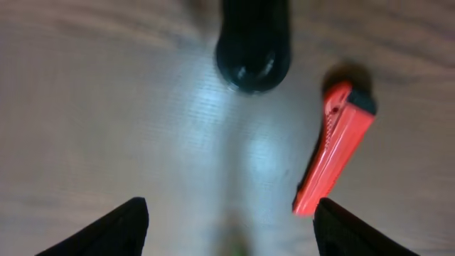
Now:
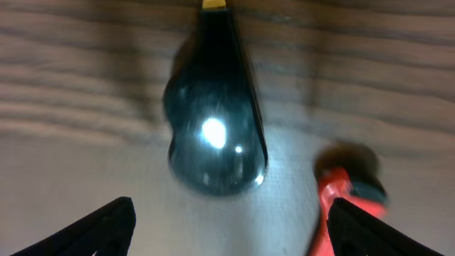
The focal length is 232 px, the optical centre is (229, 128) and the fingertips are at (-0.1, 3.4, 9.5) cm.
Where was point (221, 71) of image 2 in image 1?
out of view
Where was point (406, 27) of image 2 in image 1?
out of view
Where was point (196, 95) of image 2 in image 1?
out of view
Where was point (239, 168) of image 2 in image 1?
[269, 63]
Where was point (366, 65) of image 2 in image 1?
out of view
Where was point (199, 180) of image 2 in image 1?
[236, 73]
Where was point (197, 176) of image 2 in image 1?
[235, 68]
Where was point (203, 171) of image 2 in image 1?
[242, 65]
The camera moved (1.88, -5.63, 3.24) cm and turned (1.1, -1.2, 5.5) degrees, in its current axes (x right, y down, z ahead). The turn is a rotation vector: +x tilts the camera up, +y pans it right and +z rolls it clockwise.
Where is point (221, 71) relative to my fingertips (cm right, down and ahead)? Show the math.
Same point in image 1: out of view, so can't triangulate
Depth ≈ 8.6 cm
Right of the camera = (x − centre x) × depth / focal length = (221 − 229) × 8.6 / 232 = -0.3 cm
Down from the camera = (y − centre y) × depth / focal length = (71 − 128) × 8.6 / 232 = -2.1 cm
Offset = (right, down, depth) − fingertips = (-0.3, -2.1, 8.6) − (-0.1, 3.4, 9.5) = (-0.2, -5.5, -0.9) cm
Would closing now pinch that exact spot? no
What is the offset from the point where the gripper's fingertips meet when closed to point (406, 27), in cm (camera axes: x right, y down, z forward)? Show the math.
Same point in image 1: out of view, so can't triangulate
Depth ≈ 8.8 cm
Right of the camera = (x − centre x) × depth / focal length = (406 − 229) × 8.8 / 232 = 6.7 cm
Down from the camera = (y − centre y) × depth / focal length = (27 − 128) × 8.8 / 232 = -3.8 cm
Offset = (right, down, depth) − fingertips = (6.7, -3.8, 8.8) − (-0.1, 3.4, 9.5) = (6.8, -7.2, -0.7) cm
Would closing now pinch that exact spot? no
